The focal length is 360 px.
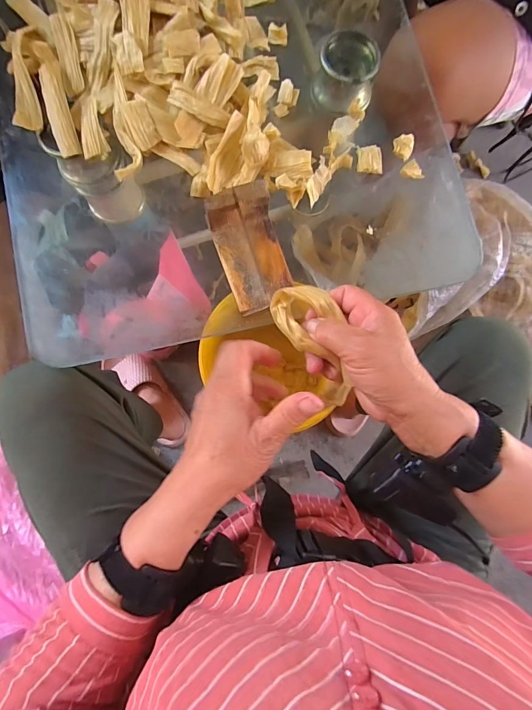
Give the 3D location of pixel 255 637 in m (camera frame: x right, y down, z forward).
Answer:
(-0.006, 0.162, 0.207)

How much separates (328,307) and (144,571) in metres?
0.23

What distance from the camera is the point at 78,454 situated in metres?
0.36

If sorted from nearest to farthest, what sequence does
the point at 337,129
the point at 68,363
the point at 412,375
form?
the point at 412,375
the point at 68,363
the point at 337,129

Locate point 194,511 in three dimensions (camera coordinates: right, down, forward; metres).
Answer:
(-0.050, 0.108, 0.250)

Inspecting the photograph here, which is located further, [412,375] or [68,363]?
[68,363]

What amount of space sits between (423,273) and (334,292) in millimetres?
153

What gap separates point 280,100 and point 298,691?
0.51 metres

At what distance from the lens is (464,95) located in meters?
0.53

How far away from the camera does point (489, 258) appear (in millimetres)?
665

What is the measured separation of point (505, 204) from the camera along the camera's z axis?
701mm

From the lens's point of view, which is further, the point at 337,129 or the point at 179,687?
the point at 337,129

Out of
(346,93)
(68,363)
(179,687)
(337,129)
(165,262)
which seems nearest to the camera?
(179,687)

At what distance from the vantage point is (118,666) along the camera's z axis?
25.0 centimetres

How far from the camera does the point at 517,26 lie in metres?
0.51

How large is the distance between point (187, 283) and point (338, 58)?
1.315 ft

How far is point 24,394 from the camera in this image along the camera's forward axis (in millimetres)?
350

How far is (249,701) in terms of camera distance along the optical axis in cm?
16.7

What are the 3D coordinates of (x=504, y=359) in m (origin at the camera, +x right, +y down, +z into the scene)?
(0.248, 0.005, 0.376)

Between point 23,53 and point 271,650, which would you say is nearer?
point 271,650

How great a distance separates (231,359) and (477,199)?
2.289 ft

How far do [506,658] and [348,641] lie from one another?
77 millimetres

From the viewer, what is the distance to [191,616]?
9.68 inches
